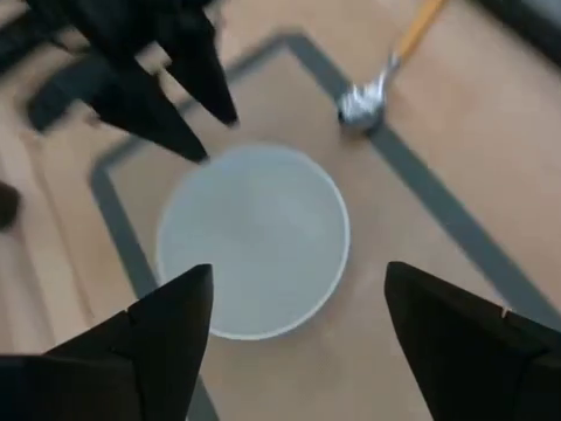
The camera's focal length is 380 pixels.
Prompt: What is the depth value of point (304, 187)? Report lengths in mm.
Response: 316 mm.

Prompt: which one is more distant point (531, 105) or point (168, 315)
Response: Point (531, 105).

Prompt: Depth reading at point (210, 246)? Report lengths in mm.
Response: 332 mm.

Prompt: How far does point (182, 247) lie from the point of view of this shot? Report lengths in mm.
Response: 318 mm.

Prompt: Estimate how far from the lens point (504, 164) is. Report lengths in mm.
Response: 331 mm.

